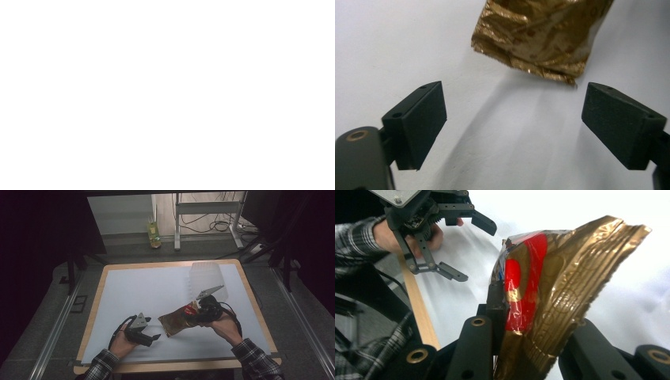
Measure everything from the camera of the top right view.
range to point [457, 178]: 10.7 centimeters
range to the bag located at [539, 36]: 11.5 centimeters
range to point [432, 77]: 15.2 centimeters
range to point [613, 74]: 15.1 centimeters
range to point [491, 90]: 14.3 centimeters
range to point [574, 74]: 13.8 centimeters
